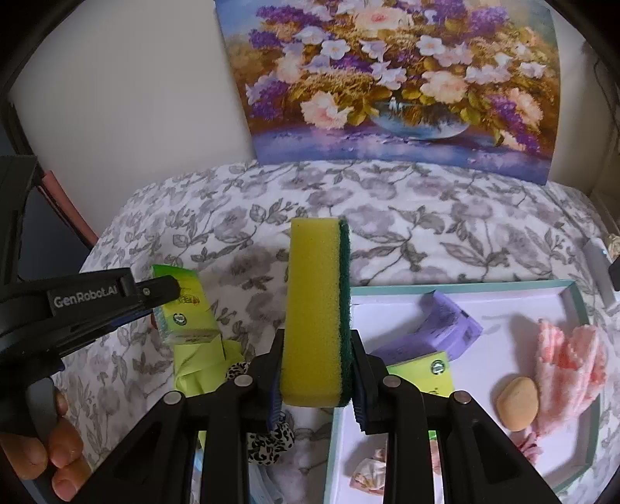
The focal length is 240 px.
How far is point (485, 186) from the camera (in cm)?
30.1
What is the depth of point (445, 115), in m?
0.280
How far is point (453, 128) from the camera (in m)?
0.290
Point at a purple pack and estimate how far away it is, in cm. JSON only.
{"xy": [446, 329], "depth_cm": 17.0}
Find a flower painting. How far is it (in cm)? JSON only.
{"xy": [375, 90], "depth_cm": 28.7}
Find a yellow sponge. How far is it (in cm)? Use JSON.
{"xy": [317, 356], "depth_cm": 9.0}
